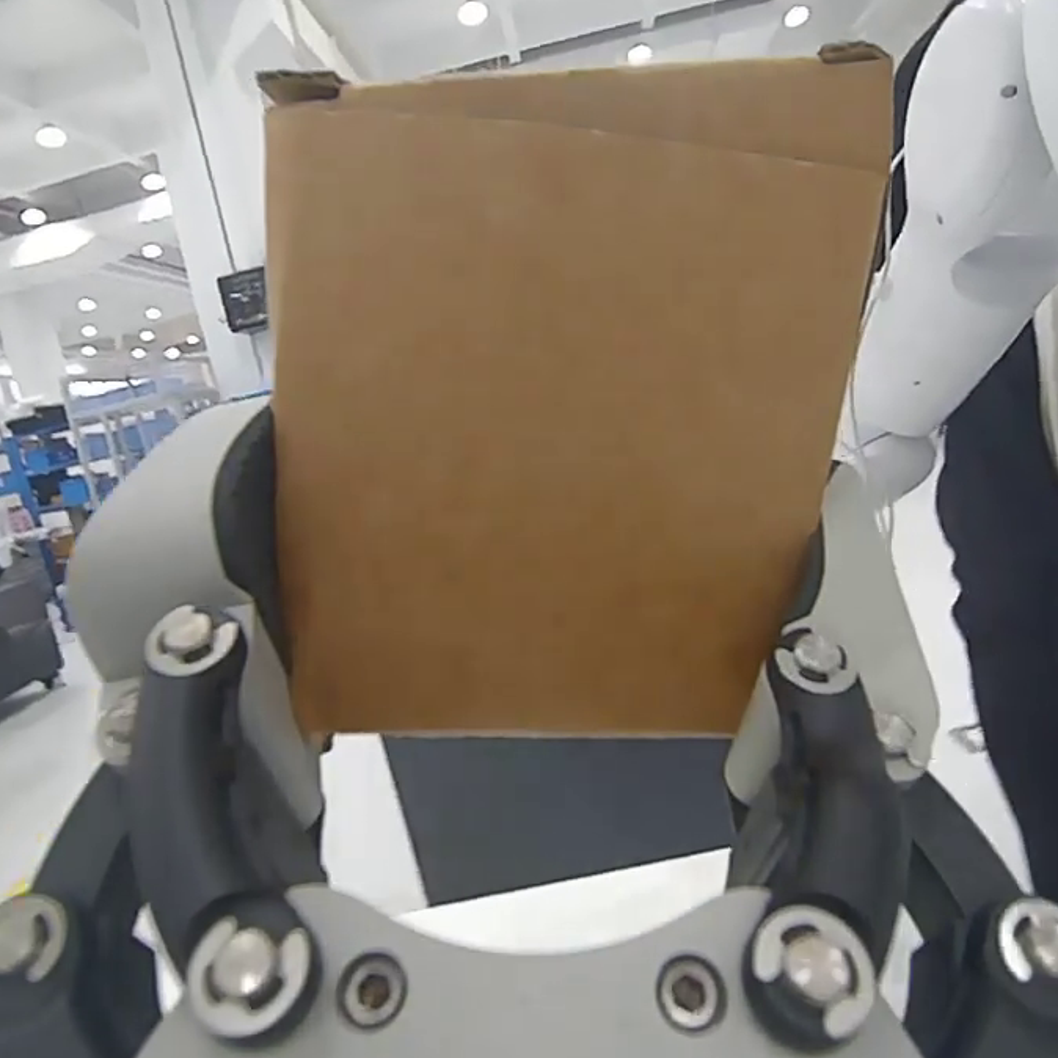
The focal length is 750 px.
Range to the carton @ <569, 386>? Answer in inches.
Looking through the camera, the carton @ <569, 386> is about 4.0 inches away.

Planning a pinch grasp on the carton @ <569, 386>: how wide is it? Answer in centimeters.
Measured across, the carton @ <569, 386> comes to 7.7 centimeters.

